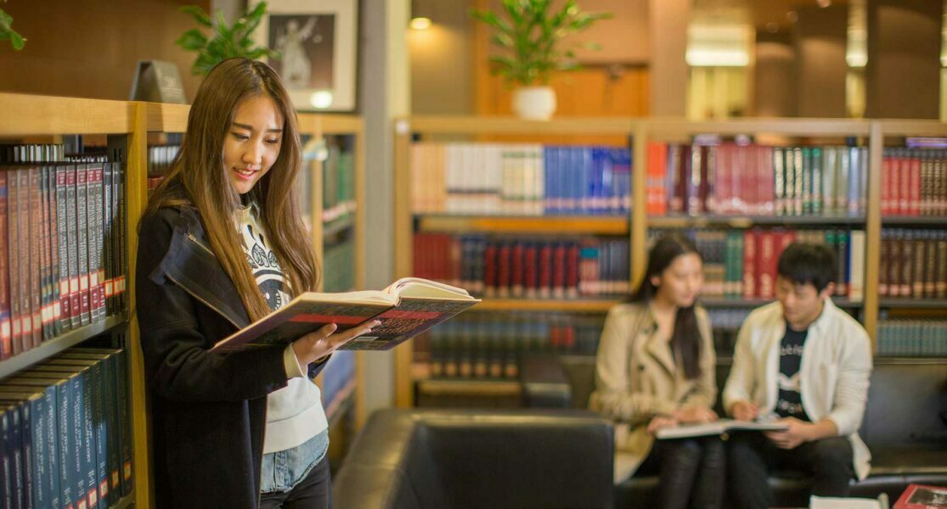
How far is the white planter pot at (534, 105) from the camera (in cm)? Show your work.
Edges: (511, 103), (557, 103)
Physical size ≈ 19.8 cm
Size in pixels = 557 − 511 = 46 px
Focal length ≈ 950 px
Depth = focal length × physical size / size in pixels = 950 × 19.8 / 46 = 408.9 cm
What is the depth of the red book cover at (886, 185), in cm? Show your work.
Edges: (886, 156), (886, 215)
Physical size ≈ 25.0 cm
Size in pixels = 215 − 156 = 59 px
Depth = focal length × physical size / size in pixels = 950 × 25.0 / 59 = 402.5 cm
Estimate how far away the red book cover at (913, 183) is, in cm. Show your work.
Edges: (914, 158), (913, 215)
Physical size ≈ 24.3 cm
Size in pixels = √((914 − 913)² + (215 − 158)²) = 57 px
Depth = focal length × physical size / size in pixels = 950 × 24.3 / 57 = 405.0 cm
